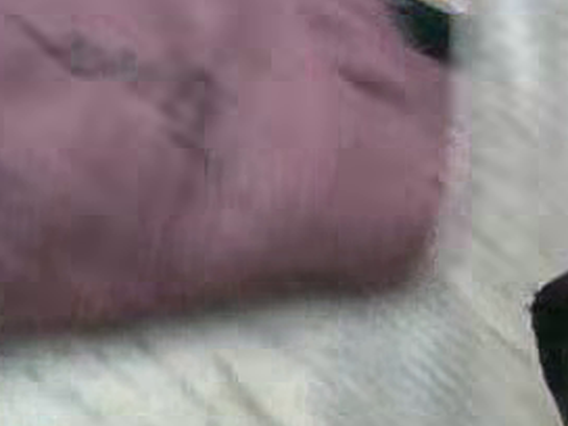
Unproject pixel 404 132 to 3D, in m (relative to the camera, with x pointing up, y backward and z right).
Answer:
(0.031, -0.339, 0.046)

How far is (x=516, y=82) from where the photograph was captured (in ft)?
1.428

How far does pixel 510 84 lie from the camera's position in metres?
0.433

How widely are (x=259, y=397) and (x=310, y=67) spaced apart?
114 millimetres

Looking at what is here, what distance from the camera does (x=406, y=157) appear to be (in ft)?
1.027

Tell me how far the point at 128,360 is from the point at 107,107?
3.37 inches

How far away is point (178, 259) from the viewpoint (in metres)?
0.274

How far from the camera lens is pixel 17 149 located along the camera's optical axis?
244 mm

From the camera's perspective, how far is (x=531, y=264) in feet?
1.159

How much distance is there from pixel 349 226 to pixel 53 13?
124mm

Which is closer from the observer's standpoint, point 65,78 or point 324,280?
point 65,78

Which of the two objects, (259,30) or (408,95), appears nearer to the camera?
(259,30)

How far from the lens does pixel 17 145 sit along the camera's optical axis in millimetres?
244

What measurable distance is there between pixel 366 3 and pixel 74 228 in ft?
0.696

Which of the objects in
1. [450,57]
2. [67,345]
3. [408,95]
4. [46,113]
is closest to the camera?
[46,113]

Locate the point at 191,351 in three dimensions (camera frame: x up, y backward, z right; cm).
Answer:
(-4.8, -29.1, -3.2)

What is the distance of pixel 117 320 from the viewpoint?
0.928 ft

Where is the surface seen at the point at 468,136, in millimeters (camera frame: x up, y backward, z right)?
(34, -399, 83)

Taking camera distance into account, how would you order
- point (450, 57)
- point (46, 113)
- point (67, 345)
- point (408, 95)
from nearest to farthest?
point (46, 113) < point (67, 345) < point (408, 95) < point (450, 57)

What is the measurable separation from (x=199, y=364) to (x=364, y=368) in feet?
0.193

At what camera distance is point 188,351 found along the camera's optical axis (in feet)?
0.955

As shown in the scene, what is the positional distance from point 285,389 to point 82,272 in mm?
81

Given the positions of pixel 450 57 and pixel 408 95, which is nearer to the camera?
pixel 408 95
